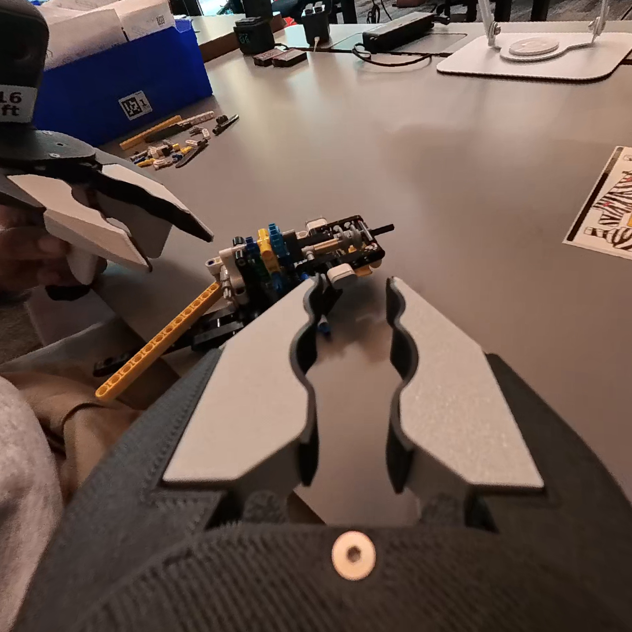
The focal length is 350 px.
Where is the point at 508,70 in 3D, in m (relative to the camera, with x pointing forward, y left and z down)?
(0.430, -0.254, -0.321)

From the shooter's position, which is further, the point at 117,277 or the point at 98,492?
the point at 117,277

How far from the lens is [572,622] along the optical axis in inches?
1.62

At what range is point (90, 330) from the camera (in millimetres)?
361

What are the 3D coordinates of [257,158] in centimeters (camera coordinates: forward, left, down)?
(43.4, 6.6, -19.0)

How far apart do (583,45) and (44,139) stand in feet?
2.03

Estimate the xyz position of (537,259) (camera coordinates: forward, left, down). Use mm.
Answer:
(227, -153, -39)

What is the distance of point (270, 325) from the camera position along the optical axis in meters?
0.10

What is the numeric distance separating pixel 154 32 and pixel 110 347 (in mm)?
500

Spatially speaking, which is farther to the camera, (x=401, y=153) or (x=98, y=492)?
(x=401, y=153)

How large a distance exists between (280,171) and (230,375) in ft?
1.17

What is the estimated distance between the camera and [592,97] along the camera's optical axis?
0.35m

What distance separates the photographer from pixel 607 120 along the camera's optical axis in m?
0.31

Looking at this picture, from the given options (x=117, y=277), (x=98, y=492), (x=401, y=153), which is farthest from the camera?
(x=401, y=153)

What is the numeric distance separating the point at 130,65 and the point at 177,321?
516 millimetres

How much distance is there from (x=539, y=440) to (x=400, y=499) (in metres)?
0.11

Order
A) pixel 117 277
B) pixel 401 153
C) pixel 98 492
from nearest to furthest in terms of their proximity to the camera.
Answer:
1. pixel 98 492
2. pixel 117 277
3. pixel 401 153

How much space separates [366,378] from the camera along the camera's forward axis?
205mm

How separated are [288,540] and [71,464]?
0.21m

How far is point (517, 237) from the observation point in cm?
24.5

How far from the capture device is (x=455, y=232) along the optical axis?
26.5cm

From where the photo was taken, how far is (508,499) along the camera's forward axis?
0.06 m
